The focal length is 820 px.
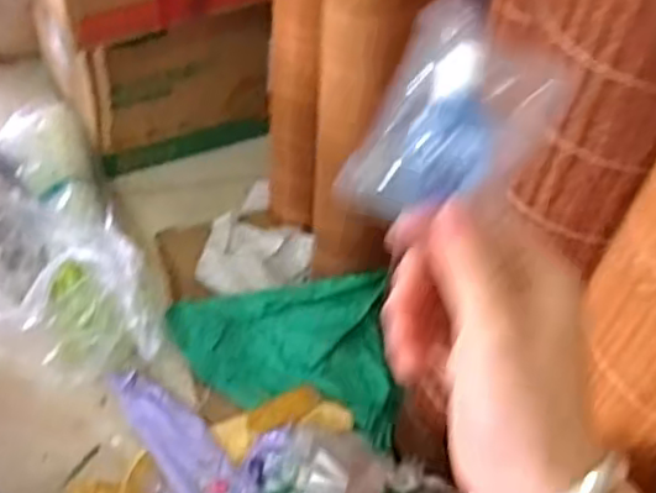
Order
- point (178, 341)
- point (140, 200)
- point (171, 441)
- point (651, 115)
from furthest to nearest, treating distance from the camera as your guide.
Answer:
point (140, 200), point (178, 341), point (171, 441), point (651, 115)

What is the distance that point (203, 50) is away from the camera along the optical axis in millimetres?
1067

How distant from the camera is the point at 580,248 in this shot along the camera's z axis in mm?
604

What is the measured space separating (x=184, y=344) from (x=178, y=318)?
34 mm

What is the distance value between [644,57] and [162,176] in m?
0.857

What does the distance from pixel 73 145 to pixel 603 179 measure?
2.528 ft

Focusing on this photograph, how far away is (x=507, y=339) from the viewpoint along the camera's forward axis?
294 mm

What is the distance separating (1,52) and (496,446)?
1.218 meters

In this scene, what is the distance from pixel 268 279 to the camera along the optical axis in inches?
43.06

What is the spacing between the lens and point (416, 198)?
0.316 meters

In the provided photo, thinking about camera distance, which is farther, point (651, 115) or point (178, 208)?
point (178, 208)

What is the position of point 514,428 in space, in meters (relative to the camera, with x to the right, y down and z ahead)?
(0.065, 0.063, 0.294)

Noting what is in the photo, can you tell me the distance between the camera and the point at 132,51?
3.319ft

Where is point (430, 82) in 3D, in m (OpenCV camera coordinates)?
(0.040, -0.063, 0.317)

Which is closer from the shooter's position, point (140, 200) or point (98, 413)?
point (98, 413)

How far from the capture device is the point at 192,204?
1.188m

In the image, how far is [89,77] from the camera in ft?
3.370

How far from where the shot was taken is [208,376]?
1015mm

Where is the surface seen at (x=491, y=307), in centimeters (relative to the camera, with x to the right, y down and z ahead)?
(5.8, 2.2, 29.8)

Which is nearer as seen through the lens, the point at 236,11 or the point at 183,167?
the point at 236,11

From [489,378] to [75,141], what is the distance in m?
0.923

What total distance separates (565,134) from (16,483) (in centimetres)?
72.7

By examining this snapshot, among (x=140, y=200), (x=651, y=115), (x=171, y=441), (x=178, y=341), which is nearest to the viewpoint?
(x=651, y=115)
